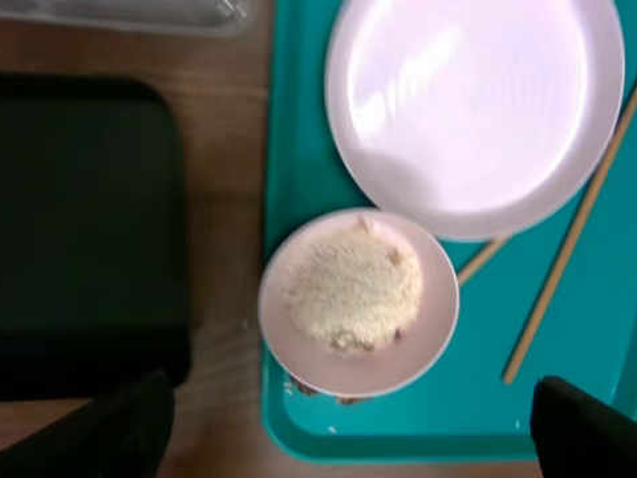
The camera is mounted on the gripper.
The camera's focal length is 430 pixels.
<question>What's the distance to the spot at pixel <443, 161> from the camera position?</question>
<answer>Around 279 millimetres</answer>
<question>What's the distance to the spot at pixel <515, 351> from the camera position?</question>
<answer>Around 320 millimetres</answer>
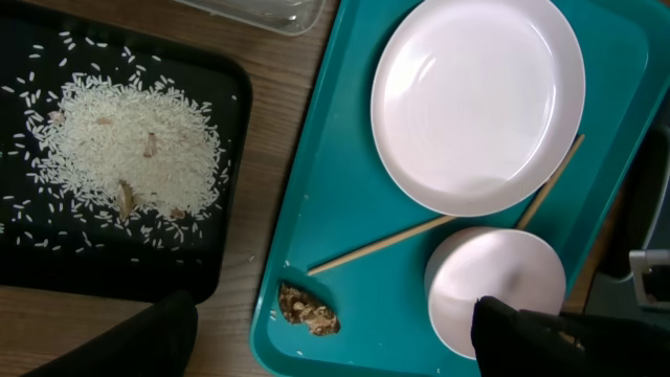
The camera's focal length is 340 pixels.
<question>What's the distance to the spot at pixel <383, 43> from the camera position?</question>
<answer>Around 271 millimetres</answer>
<question>What's the distance to the spot at pixel <143, 38> from the camera position?</question>
<answer>Around 241 millimetres</answer>
